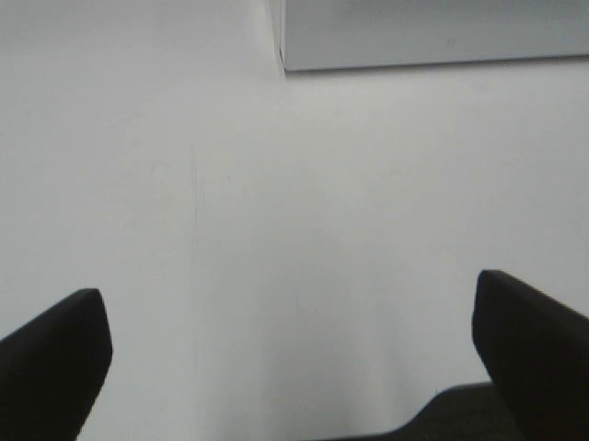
[request] what depth is the spot at (x=377, y=336) at
[reply] 35.1 cm.
[request] which is deeper the spot at (x=381, y=347) or the spot at (x=189, y=47)
[reply] The spot at (x=189, y=47).
[request] Of the spot at (x=567, y=399) and the spot at (x=54, y=19), which one is farther from the camera?
[reply] The spot at (x=54, y=19).
